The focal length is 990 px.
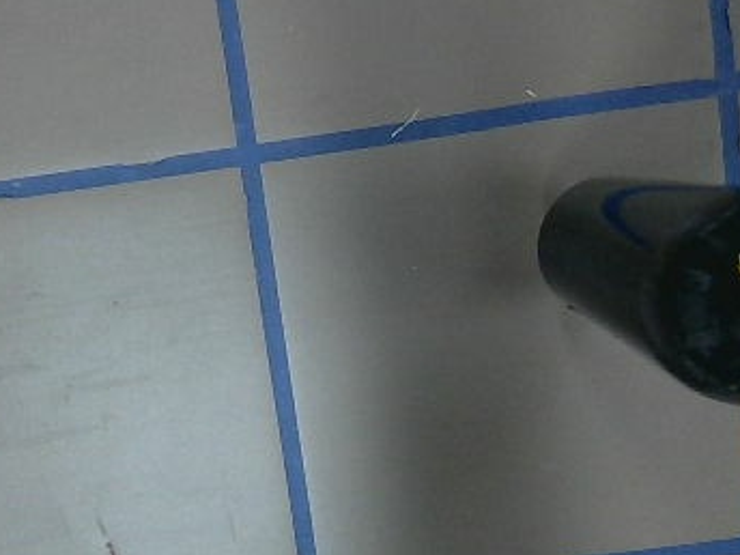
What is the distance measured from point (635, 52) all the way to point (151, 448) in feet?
1.042

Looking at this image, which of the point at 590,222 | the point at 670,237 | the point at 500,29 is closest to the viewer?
the point at 670,237

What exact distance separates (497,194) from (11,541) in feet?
1.026

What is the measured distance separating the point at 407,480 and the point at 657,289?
0.233m

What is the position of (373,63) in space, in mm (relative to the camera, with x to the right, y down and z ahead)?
(1, -106, 501)

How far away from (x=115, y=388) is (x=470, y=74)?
0.793 feet

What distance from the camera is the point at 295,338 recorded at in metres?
0.511

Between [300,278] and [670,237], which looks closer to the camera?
[670,237]

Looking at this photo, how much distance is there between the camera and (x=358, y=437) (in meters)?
0.517

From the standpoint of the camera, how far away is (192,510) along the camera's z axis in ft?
1.696

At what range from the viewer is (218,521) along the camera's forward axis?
51.8 centimetres

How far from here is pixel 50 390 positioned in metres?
0.509

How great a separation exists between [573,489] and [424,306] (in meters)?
0.125

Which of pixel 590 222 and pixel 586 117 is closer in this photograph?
pixel 590 222

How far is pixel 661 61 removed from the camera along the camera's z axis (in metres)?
0.505

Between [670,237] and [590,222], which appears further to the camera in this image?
[590,222]

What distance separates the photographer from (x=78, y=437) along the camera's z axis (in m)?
0.512

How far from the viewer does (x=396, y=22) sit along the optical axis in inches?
19.66

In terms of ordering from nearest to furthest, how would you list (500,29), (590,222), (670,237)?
1. (670,237)
2. (590,222)
3. (500,29)

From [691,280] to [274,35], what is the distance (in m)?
0.265

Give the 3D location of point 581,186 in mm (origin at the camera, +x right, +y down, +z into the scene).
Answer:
(102, -44, 489)

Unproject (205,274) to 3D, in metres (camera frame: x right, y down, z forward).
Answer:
(-0.084, -0.002, 0.507)

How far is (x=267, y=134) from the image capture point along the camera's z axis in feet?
1.647
